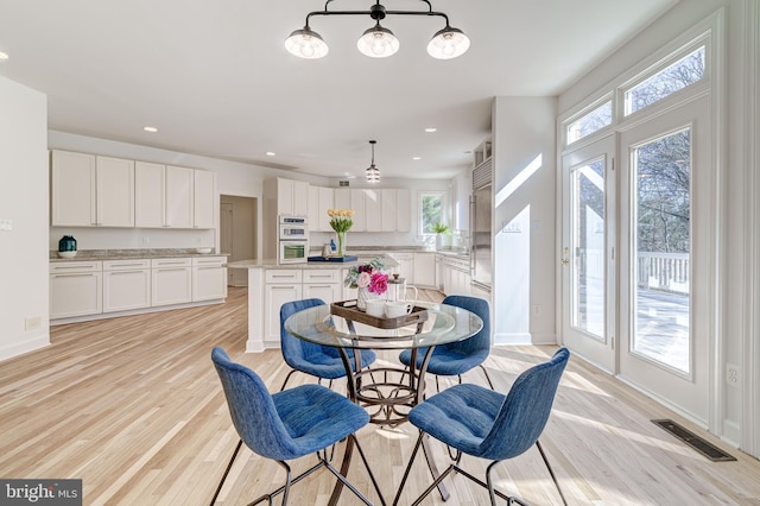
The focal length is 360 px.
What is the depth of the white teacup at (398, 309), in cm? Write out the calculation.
Edge pixels: (383, 310), (411, 309)
Physical size ~ 14.3 cm
Size in pixels = sqrt((411 - 383)**2 + (310 - 309)**2) = 28 px
Distance = focal length * physical size / size in pixels = 360 * 14.3 / 28 = 183.9 cm
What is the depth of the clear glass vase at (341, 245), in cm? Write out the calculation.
Edge pixels: (341, 232), (341, 256)
Physical size ~ 29.9 cm
Size in pixels = 256 - 232 = 24 px
Distance = focal length * physical size / size in pixels = 360 * 29.9 / 24 = 448.5 cm
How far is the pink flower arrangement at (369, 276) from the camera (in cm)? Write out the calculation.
Edge pixels: (344, 279), (389, 279)
Physical size ~ 24.3 cm
Size in pixels = 389 - 344 = 45 px
Distance = focal length * physical size / size in pixels = 360 * 24.3 / 45 = 194.4 cm
